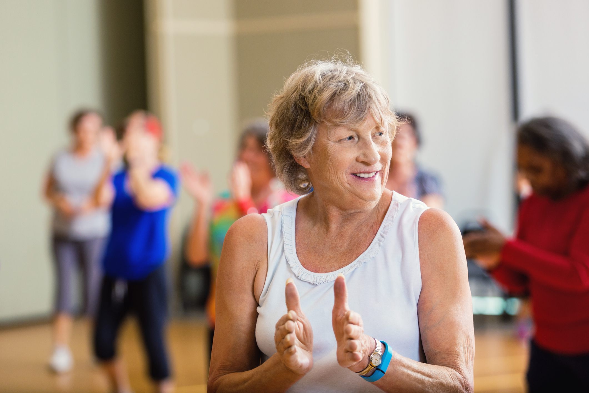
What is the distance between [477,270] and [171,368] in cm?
417

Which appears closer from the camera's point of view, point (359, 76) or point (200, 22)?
point (359, 76)

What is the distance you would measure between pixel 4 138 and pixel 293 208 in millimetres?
8422

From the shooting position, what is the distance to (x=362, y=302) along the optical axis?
8.64 feet

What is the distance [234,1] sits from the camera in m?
11.4

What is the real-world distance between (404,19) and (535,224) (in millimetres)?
6828

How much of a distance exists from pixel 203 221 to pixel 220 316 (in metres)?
2.82

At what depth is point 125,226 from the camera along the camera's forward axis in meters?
6.12

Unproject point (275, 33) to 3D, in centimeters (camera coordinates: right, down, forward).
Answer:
(-19, -160, 1124)

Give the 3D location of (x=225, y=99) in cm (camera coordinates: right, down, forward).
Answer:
(-69, -97, 1145)

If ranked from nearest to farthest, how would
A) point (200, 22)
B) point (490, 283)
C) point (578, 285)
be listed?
point (578, 285) < point (490, 283) < point (200, 22)

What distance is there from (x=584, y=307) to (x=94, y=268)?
5.32m

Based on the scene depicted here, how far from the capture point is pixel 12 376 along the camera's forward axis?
7.48 metres

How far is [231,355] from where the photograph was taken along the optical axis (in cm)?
276

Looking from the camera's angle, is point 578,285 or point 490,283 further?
point 490,283

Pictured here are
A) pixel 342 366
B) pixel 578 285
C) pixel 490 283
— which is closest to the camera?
pixel 342 366

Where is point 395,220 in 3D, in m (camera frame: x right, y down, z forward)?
(0.25, 0.06, 2.80)

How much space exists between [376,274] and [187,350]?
5.99 m

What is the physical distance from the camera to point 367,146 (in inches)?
108

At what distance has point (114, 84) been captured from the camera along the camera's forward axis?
12.4 m

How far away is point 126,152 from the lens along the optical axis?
6520 millimetres

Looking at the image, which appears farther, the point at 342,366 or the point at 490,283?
the point at 490,283

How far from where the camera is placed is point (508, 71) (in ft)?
33.7
